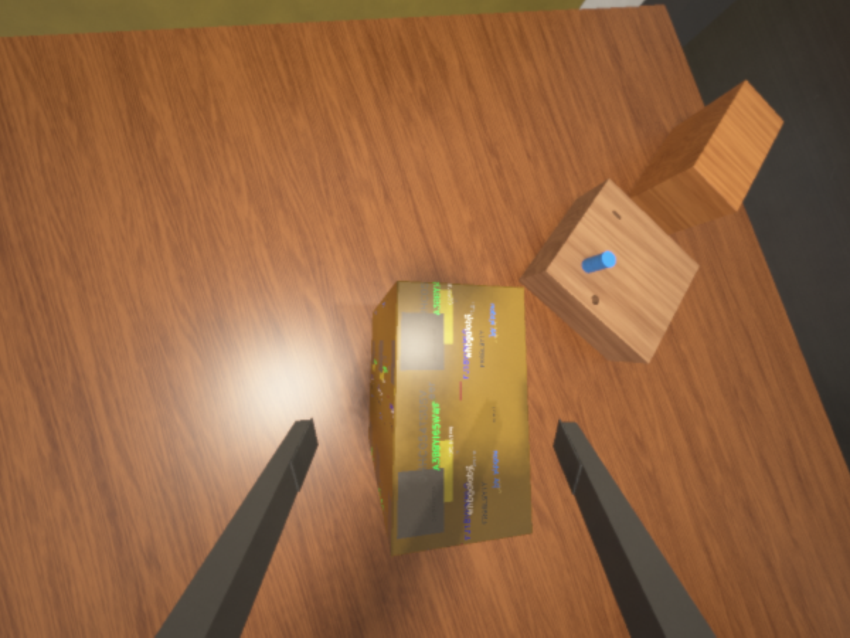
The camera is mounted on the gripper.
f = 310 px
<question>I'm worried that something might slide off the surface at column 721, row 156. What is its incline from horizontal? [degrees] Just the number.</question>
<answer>0</answer>
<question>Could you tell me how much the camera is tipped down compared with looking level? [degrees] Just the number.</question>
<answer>76</answer>
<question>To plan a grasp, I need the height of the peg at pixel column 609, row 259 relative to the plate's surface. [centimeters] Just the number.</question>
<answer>2.8</answer>
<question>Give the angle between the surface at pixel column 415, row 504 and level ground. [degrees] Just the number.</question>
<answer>0</answer>
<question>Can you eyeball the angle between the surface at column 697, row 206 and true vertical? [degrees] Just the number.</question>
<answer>0</answer>
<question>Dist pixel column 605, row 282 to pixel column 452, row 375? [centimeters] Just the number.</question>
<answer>25.3</answer>
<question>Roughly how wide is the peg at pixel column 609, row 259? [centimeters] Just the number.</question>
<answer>1.6</answer>
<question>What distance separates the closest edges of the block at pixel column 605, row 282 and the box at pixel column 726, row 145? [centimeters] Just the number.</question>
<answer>4.9</answer>
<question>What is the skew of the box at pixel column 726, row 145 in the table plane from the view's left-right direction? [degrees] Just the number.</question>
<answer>51</answer>
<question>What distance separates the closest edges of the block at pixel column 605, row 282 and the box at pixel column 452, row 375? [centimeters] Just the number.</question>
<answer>10.6</answer>
